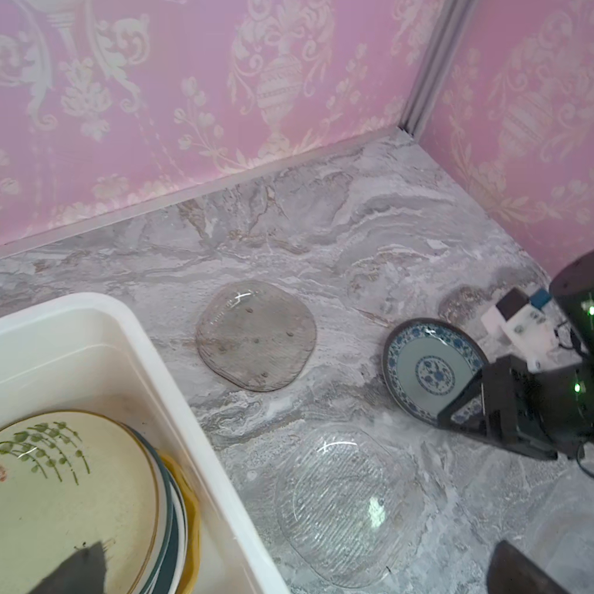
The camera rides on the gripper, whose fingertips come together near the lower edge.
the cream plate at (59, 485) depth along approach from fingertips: 0.20 metres
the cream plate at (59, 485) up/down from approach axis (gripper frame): 0.18 metres down
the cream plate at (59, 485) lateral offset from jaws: 0.20 metres left
